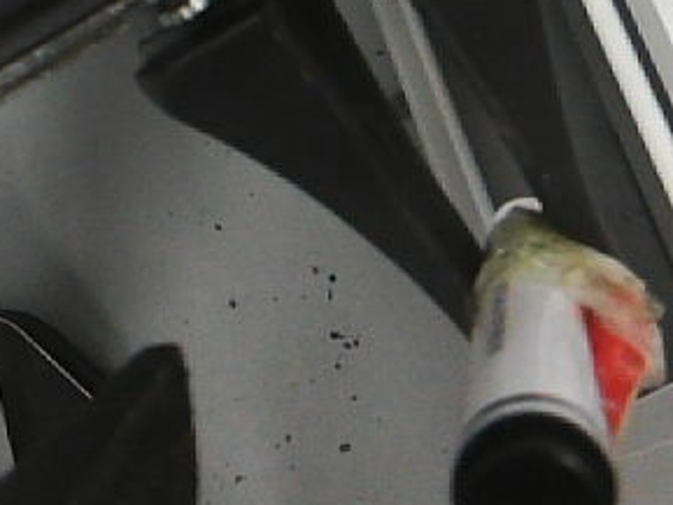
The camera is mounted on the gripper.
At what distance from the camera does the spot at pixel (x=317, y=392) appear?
112.3 cm.

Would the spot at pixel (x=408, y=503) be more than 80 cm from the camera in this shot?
Yes.

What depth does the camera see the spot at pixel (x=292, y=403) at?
111.9 cm.

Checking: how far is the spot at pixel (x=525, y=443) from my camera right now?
10.4 cm.

